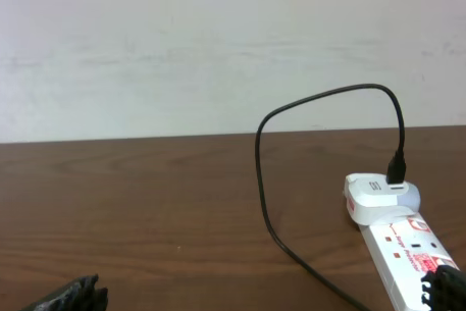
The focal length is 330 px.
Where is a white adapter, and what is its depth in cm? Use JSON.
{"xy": [406, 249], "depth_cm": 29.7}
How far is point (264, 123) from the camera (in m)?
0.59
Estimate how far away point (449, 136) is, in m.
0.56
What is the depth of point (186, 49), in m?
0.54
